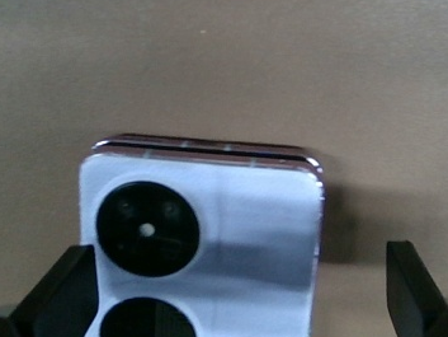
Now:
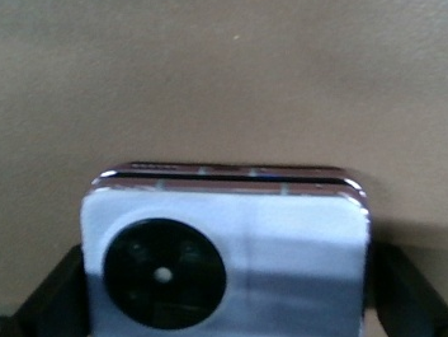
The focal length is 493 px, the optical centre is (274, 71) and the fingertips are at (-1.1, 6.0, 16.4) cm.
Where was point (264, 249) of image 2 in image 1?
[234, 211]
